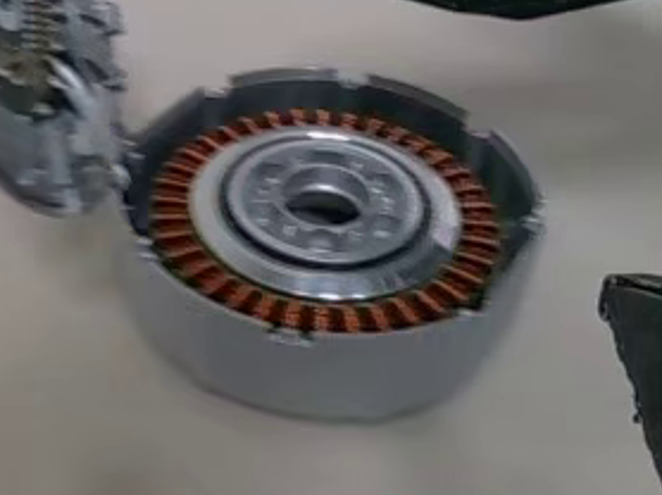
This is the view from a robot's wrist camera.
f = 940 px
Q1. Quick one: how much further out is the spot at (508, 348) than the spot at (289, 291)?
A1. 2.9 centimeters.

Q2. What's the range from the camera to the open motor housing at (329, 236)?
A2. About 17.0 centimeters from the camera.

Q3. Find out if the spot at (115, 339) is farther than 40 centimeters from the camera
(yes/no)
A3. No

